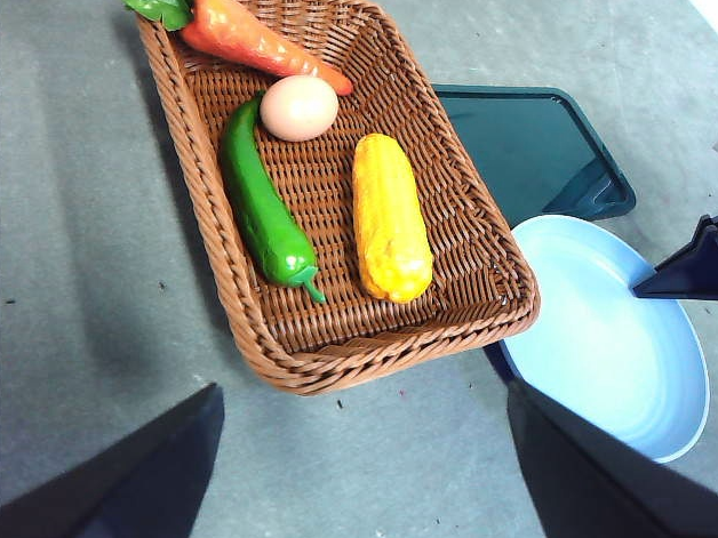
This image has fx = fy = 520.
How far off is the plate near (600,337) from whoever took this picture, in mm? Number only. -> 423
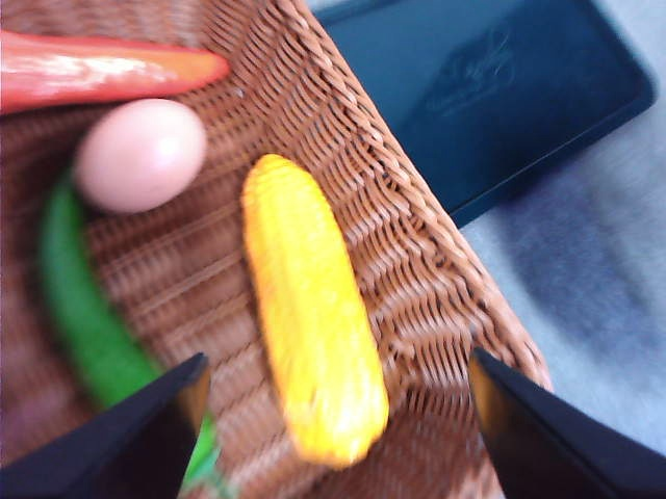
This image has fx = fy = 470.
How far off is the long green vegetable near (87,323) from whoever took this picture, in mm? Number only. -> 192
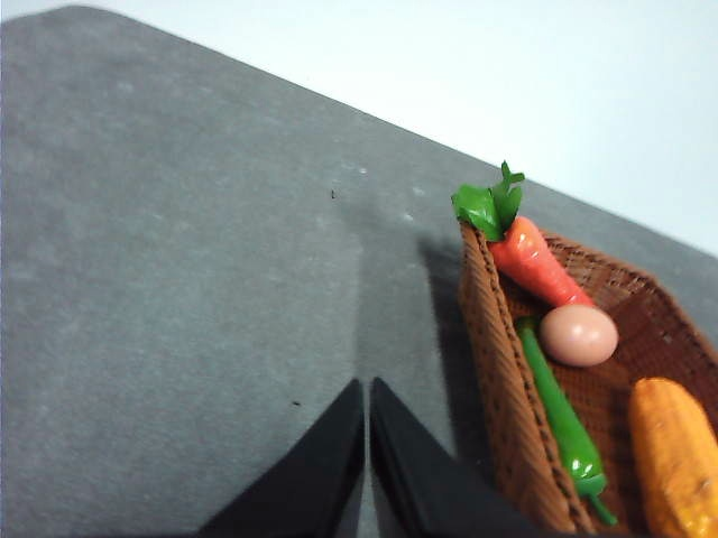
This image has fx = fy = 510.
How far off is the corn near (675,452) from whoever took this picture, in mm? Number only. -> 279
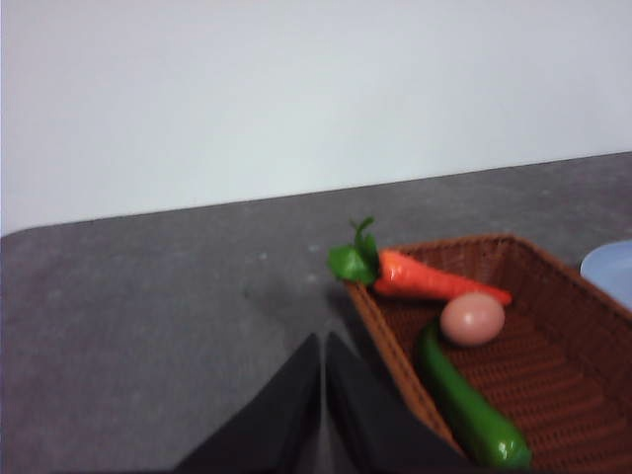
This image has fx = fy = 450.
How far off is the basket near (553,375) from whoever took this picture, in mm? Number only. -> 360
